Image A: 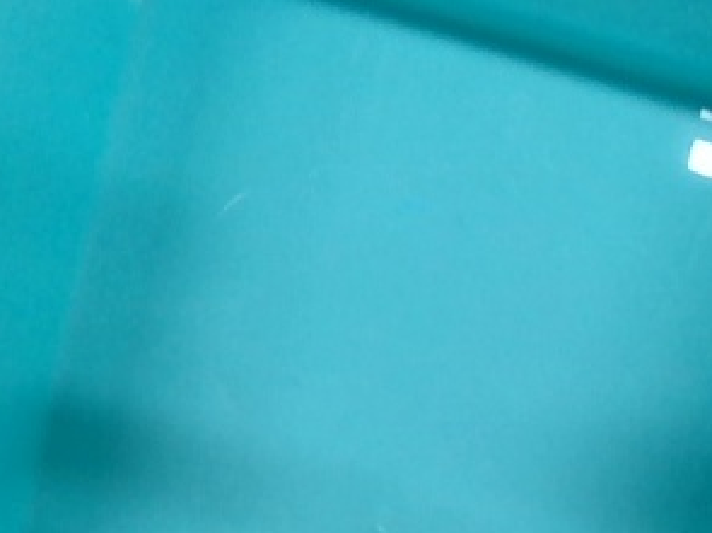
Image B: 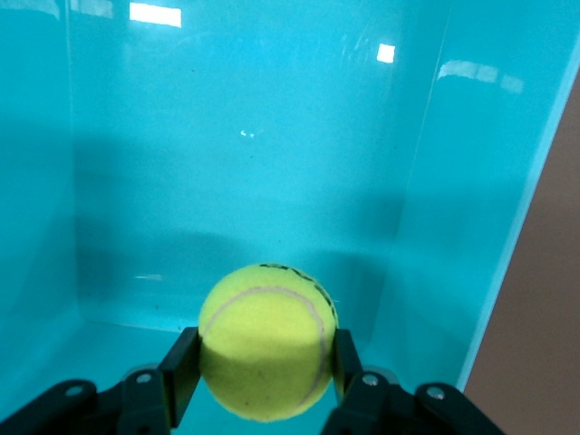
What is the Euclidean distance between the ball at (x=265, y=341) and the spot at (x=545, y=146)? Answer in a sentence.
Taking depth into account, the ball at (x=265, y=341) and the spot at (x=545, y=146) are 13.0 centimeters apart.

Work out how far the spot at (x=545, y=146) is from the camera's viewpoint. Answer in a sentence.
The spot at (x=545, y=146) appears at a camera distance of 12.9 centimeters.

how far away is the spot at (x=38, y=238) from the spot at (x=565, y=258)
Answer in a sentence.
From the spot at (x=565, y=258) to the spot at (x=38, y=238) it is 35.1 centimeters.

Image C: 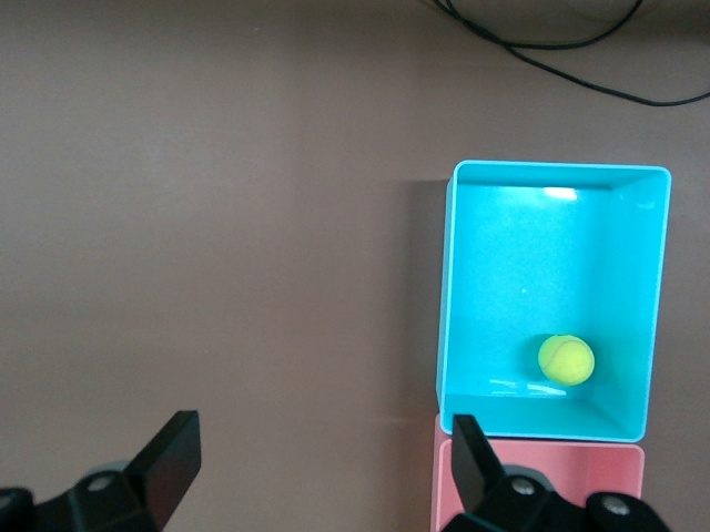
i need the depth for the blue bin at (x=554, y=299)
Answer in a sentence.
The blue bin at (x=554, y=299) lies at roughly 58.3 centimeters from the camera.

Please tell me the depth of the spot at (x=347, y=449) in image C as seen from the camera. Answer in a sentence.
The spot at (x=347, y=449) in image C appears at a camera distance of 60.5 centimeters.

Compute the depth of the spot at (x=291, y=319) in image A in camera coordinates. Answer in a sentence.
The range from the camera to the spot at (x=291, y=319) in image A is 26.9 centimeters.

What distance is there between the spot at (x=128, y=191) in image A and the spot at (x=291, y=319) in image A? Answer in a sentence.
A straight line from the spot at (x=128, y=191) in image A to the spot at (x=291, y=319) in image A would be 5.9 centimeters long.

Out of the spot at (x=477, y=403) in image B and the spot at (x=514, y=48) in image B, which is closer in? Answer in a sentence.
Of the spot at (x=477, y=403) in image B and the spot at (x=514, y=48) in image B, the shallower in depth is the spot at (x=514, y=48) in image B.

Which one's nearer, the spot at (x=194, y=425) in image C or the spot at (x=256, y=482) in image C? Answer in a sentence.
Between the spot at (x=194, y=425) in image C and the spot at (x=256, y=482) in image C, the one that comes first in depth is the spot at (x=194, y=425) in image C.

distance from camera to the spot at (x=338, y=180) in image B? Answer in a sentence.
From the lens, the spot at (x=338, y=180) in image B is about 23.2 centimeters away.

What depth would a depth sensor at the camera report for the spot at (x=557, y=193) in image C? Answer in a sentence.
The z-distance from the camera to the spot at (x=557, y=193) in image C is 57.0 centimeters.

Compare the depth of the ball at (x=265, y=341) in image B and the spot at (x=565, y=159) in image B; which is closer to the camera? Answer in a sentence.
Looking at the ball at (x=265, y=341) in image B and the spot at (x=565, y=159) in image B, the camera sits closer to the ball at (x=265, y=341) in image B.

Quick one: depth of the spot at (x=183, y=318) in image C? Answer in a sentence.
The camera sees the spot at (x=183, y=318) in image C at a depth of 59.7 centimeters.

